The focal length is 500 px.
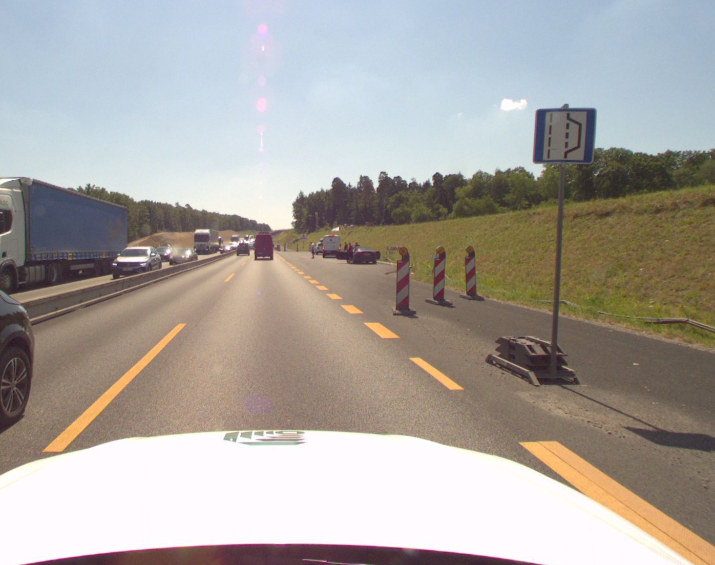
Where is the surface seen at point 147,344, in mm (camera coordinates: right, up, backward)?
(-3336, -999, -7448)

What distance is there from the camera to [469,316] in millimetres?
11271

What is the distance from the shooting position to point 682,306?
13052 millimetres

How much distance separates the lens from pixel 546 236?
23.4 m

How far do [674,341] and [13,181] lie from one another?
19197 millimetres

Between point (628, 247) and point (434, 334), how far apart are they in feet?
38.2

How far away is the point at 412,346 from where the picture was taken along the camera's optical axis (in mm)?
7874

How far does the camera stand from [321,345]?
7.72 metres

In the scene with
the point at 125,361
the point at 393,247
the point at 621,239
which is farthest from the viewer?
the point at 393,247

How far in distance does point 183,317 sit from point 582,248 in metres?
15.4

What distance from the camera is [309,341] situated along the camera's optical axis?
7913mm

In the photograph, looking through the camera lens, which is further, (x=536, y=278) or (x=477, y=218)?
(x=477, y=218)

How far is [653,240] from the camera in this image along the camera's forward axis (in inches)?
682

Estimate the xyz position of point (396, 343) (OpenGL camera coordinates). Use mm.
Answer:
(508, -911, -7989)

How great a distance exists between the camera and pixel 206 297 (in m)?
14.3

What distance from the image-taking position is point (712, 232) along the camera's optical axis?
51.7 feet

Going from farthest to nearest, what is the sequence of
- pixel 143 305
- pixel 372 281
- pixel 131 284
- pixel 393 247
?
pixel 393 247, pixel 372 281, pixel 131 284, pixel 143 305

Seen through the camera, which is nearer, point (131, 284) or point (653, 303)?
point (653, 303)

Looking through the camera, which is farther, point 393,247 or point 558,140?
point 393,247

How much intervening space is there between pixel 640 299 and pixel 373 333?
8764mm

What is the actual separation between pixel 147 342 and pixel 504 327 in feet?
21.0

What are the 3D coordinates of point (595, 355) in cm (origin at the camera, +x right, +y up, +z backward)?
(308, -94, -760)

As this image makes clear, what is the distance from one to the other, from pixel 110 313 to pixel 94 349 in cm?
437
